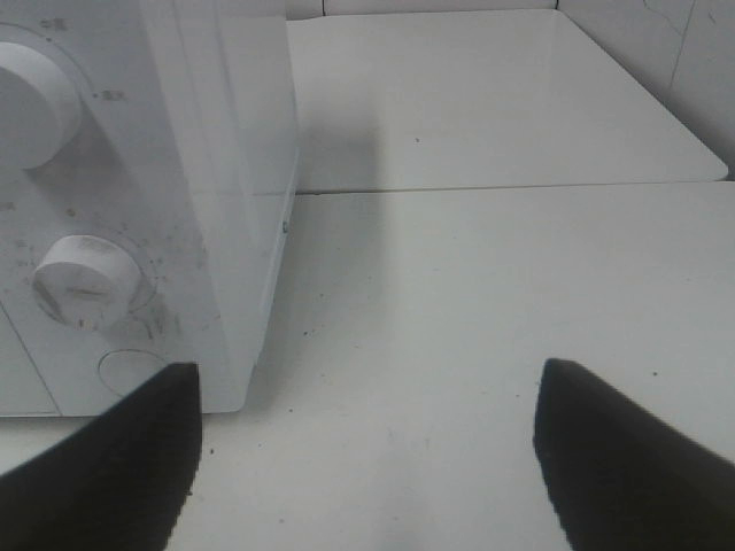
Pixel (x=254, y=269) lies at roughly 321 mm from the camera.
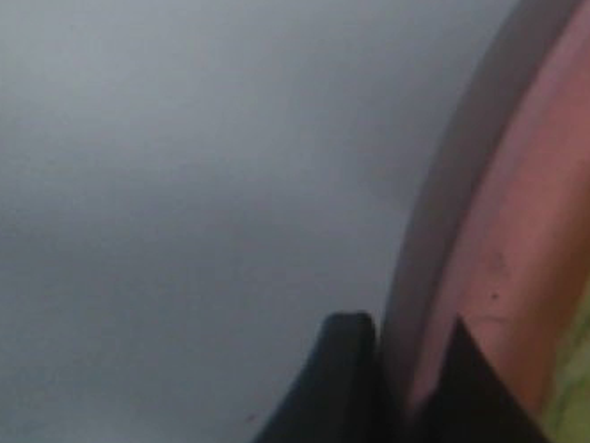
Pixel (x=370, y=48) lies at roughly 246 mm from the camera.
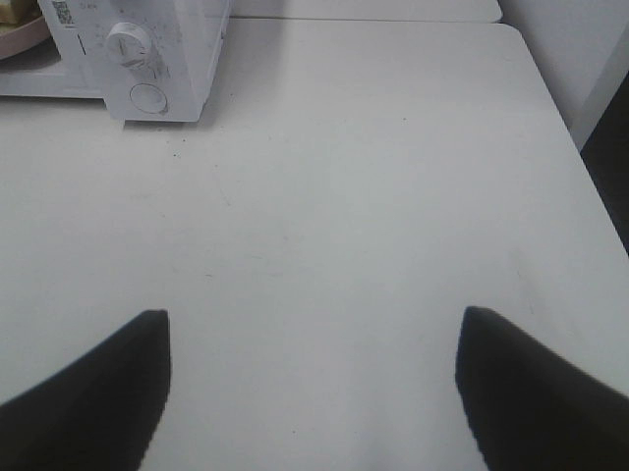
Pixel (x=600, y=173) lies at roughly 637 mm from the camera.
